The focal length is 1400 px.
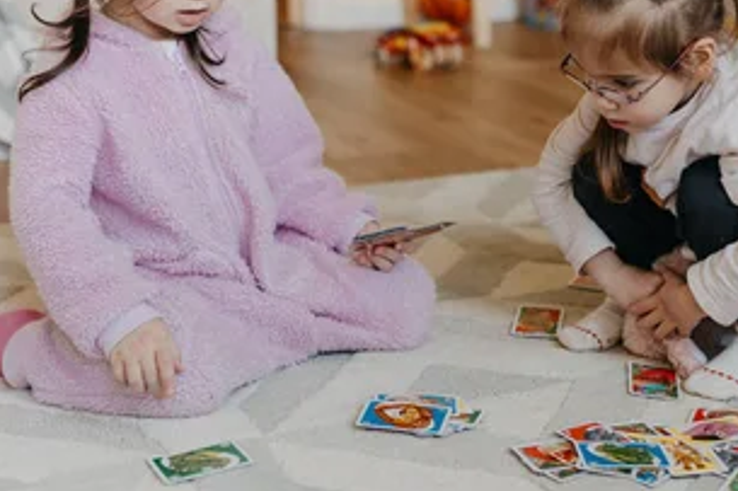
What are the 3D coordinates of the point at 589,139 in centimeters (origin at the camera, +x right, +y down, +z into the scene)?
(26, -13, 166)

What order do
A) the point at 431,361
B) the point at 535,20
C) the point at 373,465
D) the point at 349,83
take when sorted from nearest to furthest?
1. the point at 373,465
2. the point at 431,361
3. the point at 349,83
4. the point at 535,20

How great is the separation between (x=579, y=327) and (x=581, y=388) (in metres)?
0.14

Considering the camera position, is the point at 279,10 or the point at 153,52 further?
the point at 279,10

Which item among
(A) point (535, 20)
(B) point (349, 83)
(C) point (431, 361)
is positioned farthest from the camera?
(A) point (535, 20)

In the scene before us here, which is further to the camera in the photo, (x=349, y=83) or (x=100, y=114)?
(x=349, y=83)

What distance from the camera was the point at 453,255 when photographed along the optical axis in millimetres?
2054

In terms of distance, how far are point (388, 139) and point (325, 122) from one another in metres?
0.20

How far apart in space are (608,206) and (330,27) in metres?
2.53

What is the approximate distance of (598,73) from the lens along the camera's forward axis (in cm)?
146

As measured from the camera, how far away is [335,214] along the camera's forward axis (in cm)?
173

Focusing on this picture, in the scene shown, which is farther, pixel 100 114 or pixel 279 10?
pixel 279 10

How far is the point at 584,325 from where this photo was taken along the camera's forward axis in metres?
1.69

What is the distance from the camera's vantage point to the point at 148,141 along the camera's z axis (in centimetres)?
155

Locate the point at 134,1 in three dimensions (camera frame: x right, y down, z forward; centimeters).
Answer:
(-25, -26, 152)

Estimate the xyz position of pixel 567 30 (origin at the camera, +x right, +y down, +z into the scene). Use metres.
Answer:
(0.21, -0.23, 1.45)

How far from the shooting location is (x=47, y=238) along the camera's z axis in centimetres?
148

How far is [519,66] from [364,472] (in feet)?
7.55

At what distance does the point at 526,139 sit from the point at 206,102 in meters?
1.28

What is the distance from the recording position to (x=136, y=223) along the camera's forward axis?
5.23 ft

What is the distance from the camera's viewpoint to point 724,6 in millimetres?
1450

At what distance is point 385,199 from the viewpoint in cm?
232

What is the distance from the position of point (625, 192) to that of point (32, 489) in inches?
29.3
